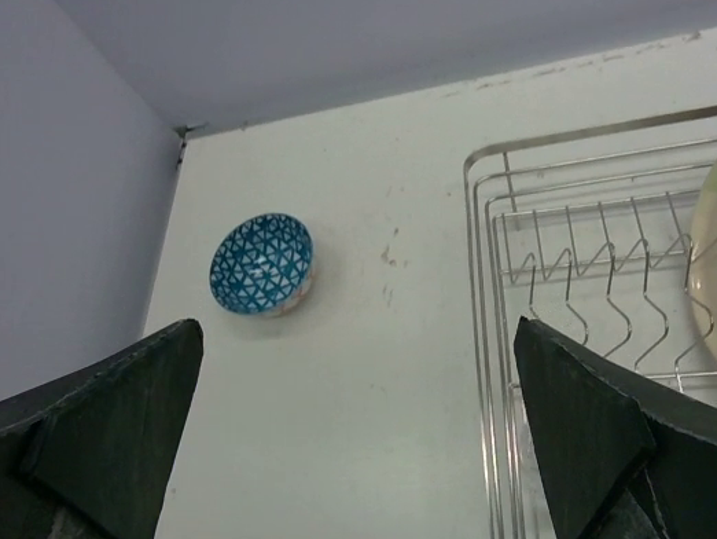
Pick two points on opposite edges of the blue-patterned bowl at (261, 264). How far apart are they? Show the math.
Physical span ≈ 10.6 cm
Opposite edges: (261, 215), (261, 314)
Span in the image = 314 − 215 = 99 px
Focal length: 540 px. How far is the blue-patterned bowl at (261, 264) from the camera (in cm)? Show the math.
Distance from the camera = focal length × physical span ÷ span in the image = 540 × 10.6 ÷ 99 = 57.8 cm
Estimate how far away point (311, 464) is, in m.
0.49
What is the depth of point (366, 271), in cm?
57.2
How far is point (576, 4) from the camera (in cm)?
58.8
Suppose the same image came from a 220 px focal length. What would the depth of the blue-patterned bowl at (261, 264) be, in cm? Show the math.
Distance from the camera = focal length × physical span ÷ span in the image = 220 × 10.6 ÷ 99 = 23.6 cm
